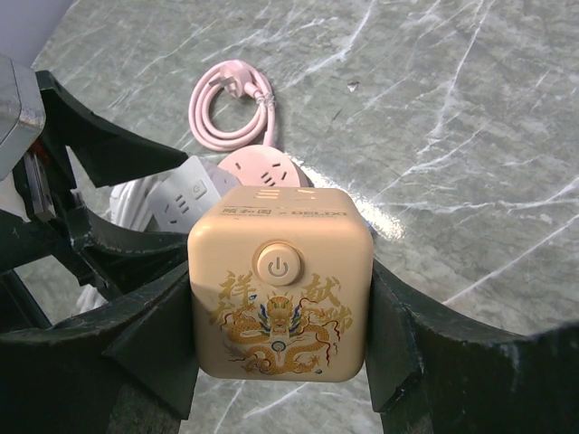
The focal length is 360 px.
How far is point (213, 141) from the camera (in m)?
0.38
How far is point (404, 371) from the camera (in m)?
0.08
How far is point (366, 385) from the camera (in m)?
0.29
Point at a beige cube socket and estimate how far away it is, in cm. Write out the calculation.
Pixel: (281, 285)
Edge pixels: (191, 281), (369, 286)
Span in pixels = √((369 - 191)² + (286 - 281)²) = 178 px
Actual span ≈ 5.4 cm
Distance = focal length × actual span / span in pixels = 360 × 5.4 / 178 = 10.9 cm
